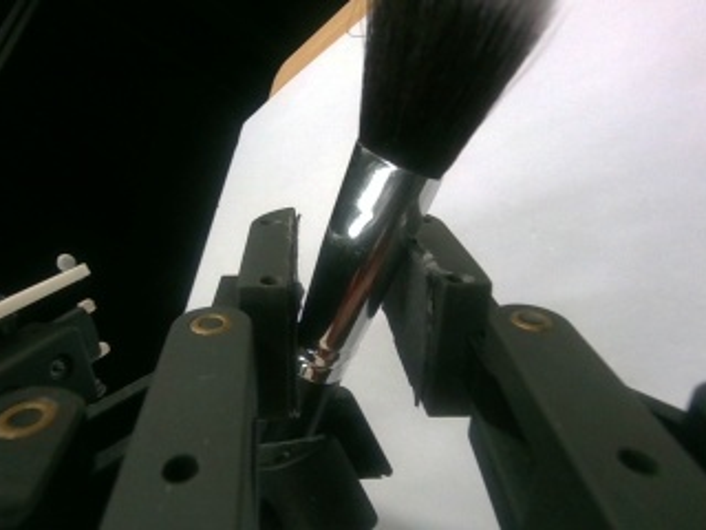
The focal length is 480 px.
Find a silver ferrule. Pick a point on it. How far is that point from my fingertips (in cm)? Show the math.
Where the fingertips would meet: pixel (346, 292), depth ~ 11.2 cm
Silver ferrule: pixel (384, 195), depth ~ 8.4 cm
Forward = object depth - fingertip depth = 8.4 - 11.2 = -2.8 cm
Right of the fingertips ~ 0.5 cm
Down from the fingertips ~ -1.9 cm
Straight-line distance = sqrt(forward**2 + right**2 + down**2) = sqrt((-2.8)**2 + 0.5**2 + (-1.9)**2) = 3.4 cm
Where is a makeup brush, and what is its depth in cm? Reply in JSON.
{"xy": [451, 47], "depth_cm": 6.8}
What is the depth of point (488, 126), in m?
0.25
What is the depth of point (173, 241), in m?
1.10
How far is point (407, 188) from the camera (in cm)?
8.3
